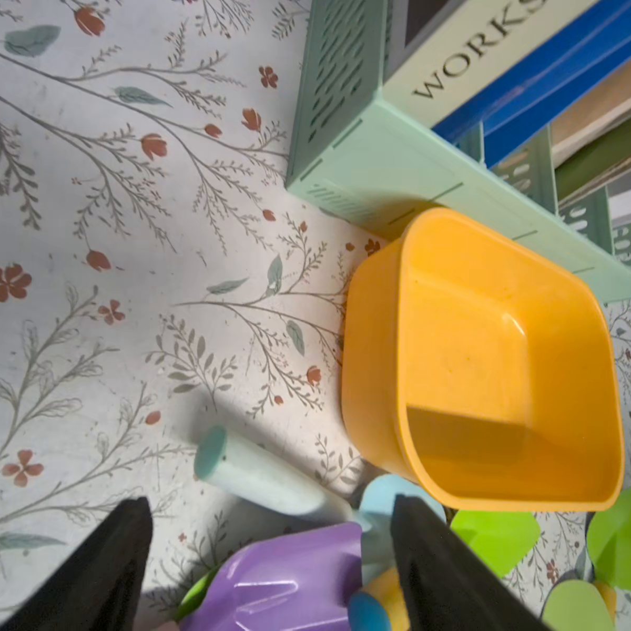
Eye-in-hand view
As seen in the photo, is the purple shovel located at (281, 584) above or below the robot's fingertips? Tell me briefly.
The purple shovel located at (281, 584) appears below the robot's fingertips in the photo.
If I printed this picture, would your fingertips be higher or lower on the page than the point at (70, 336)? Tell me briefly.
In the picture, the fingertips appear lower than the point at (70, 336).
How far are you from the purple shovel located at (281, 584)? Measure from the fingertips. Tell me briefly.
Right now, the purple shovel located at (281, 584) is 116 millimetres from the gripper tips.
